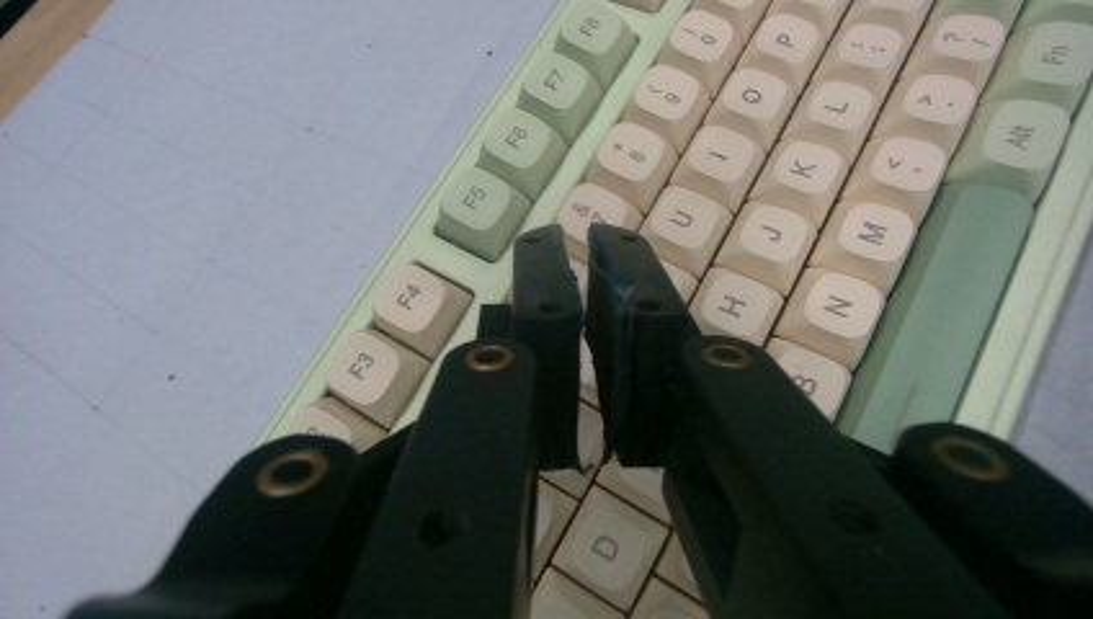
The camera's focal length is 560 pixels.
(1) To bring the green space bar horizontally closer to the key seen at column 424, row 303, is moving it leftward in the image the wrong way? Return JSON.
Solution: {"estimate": "no"}
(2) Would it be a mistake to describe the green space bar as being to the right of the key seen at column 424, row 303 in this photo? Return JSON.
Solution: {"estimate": "no"}
